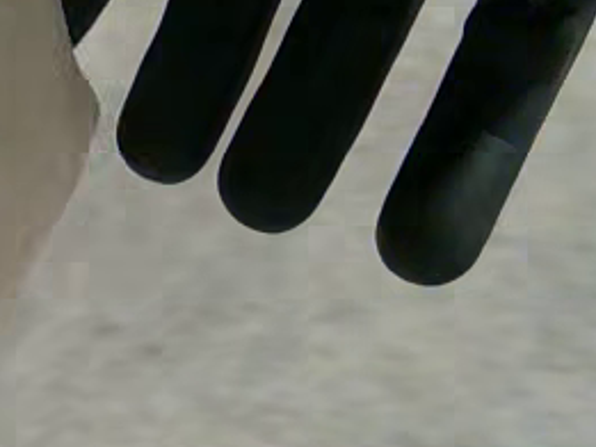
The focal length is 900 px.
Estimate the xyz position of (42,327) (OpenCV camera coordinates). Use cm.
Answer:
(-20.2, 8.2, 69.0)

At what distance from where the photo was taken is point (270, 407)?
0.66 metres

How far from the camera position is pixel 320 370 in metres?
0.66

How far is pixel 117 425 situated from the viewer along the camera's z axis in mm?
673

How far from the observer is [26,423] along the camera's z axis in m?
0.68

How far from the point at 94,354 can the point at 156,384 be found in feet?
0.18

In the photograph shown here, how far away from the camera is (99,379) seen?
0.68 m

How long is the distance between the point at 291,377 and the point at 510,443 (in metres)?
0.15

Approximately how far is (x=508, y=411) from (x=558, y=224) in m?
0.13

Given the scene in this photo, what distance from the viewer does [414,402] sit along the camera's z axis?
2.128ft

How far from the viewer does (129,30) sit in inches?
27.94

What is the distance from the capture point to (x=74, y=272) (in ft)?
2.27

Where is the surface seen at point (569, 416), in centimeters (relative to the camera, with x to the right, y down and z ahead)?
(18.0, 13.0, 63.5)

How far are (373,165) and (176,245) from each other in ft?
0.52

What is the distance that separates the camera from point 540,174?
0.66 metres

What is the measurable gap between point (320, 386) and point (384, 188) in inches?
5.93

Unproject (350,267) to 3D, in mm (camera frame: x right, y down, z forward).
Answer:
(36, 33, 665)
